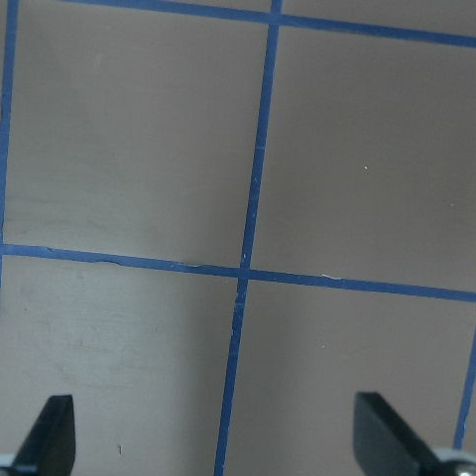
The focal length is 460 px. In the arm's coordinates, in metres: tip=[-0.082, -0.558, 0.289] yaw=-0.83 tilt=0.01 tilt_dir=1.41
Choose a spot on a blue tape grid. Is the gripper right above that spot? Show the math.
Blue tape grid: pixel (273, 19)
Going straight down, the gripper lands at: (189, 269)
Offset right in the image ≈ 0.077 m
Offset up in the image ≈ 0.233 m
Image right, in the arm's axes = (cos(yaw), sin(yaw)) = (cos(-0.83), sin(-0.83)) = (0.675, -0.738)
Image up, in the arm's axes = (-sin(yaw), cos(yaw)) = (0.738, 0.675)
Move = offset right × image right + offset up × image up = 0.077 × (0.675, -0.738) + 0.233 × (0.738, 0.675) = (0.224, 0.100) m
Goal = tip + move = (-0.082, -0.558) + (0.224, 0.100) = (0.142, -0.458) m
Length of the move = √(0.224² + 0.100²) = 0.245 m
Lined up (within 0.02 m)? 0.245 ≥ 0.02, so no
